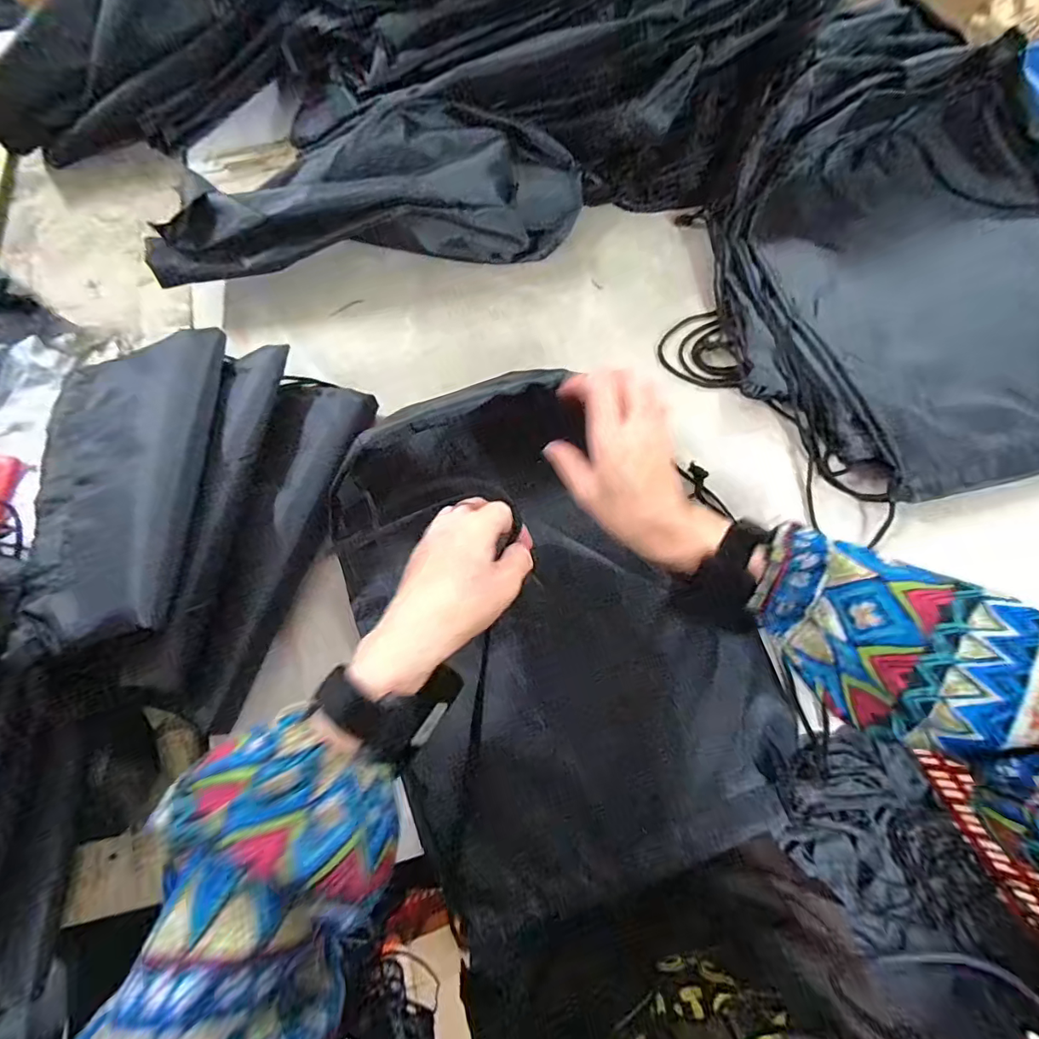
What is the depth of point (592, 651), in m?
0.338
